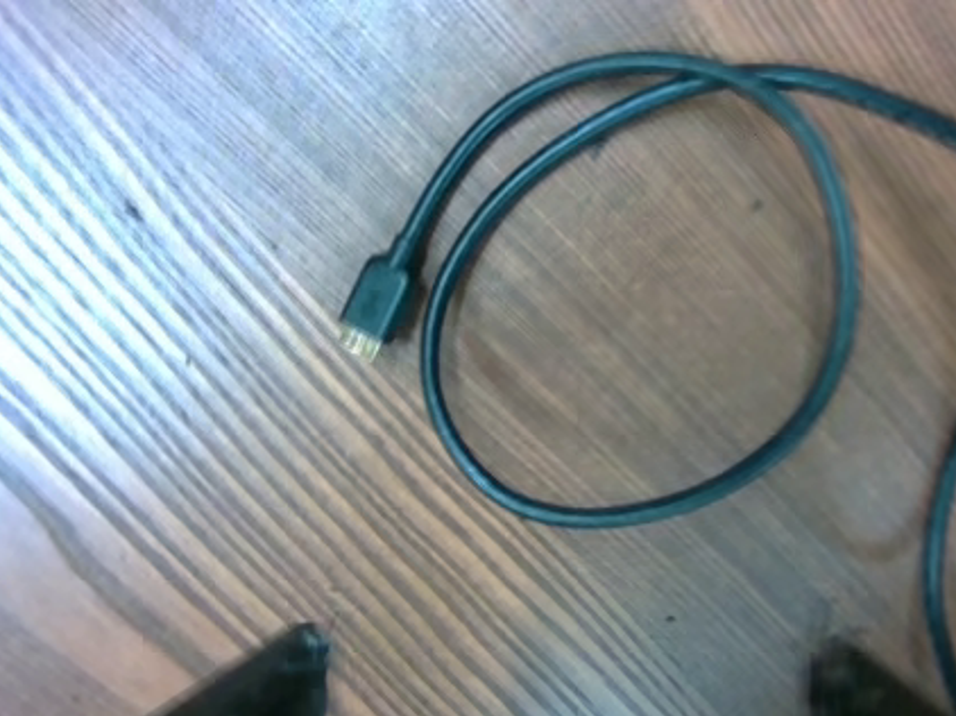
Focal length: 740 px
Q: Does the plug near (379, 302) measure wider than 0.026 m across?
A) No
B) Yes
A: A
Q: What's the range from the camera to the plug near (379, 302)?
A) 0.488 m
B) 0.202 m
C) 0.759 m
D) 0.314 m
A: B
